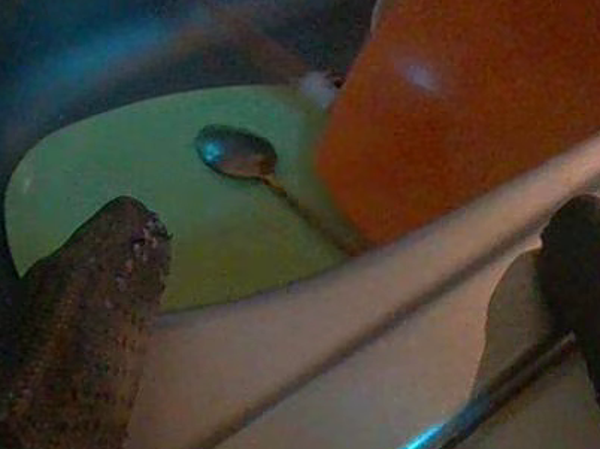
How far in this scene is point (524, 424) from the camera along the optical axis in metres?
0.088

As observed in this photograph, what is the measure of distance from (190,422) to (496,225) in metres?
0.062

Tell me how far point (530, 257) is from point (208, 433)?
58 mm

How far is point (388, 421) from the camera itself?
8.5cm

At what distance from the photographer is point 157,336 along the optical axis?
0.320ft

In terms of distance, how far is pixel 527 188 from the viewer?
112 millimetres

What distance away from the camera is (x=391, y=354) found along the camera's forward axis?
9.1 centimetres

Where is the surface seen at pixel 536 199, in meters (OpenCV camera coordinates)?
(0.044, -0.005, 0.110)

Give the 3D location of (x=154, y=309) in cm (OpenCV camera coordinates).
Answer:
(-2.1, 1.2, 8.9)

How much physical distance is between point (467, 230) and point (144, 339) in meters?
0.059

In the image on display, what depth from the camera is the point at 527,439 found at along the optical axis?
87 mm

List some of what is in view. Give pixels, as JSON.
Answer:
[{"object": "spoon", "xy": [241, 154]}]

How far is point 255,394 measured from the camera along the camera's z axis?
0.295ft

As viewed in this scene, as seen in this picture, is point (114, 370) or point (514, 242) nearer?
point (114, 370)

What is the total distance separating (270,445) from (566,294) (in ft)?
0.160

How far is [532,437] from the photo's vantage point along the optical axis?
0.087m
